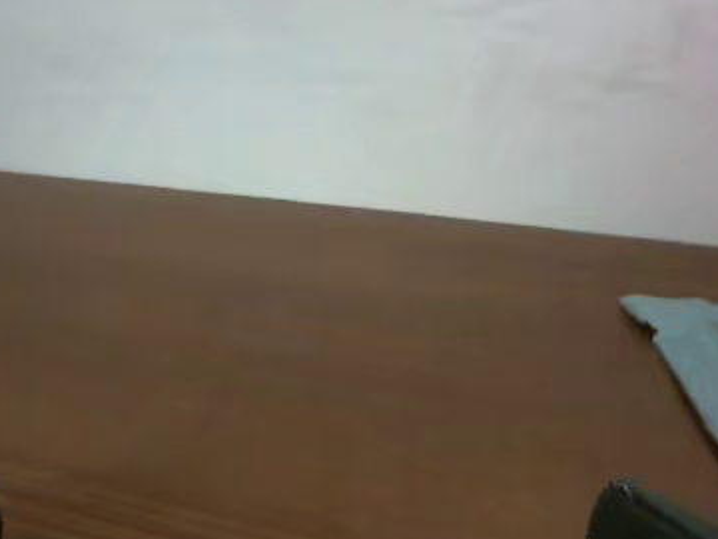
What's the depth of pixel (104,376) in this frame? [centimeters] 38.2 cm.
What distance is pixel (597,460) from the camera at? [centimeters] The camera is 35.3 cm from pixel (597,460).
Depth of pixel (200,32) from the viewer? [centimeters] Pixel (200,32) sits about 58.2 cm away.
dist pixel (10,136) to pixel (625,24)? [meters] roughly 0.595 m
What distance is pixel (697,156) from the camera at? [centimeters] Estimated at 58.4 cm.
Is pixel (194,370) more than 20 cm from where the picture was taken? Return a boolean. true
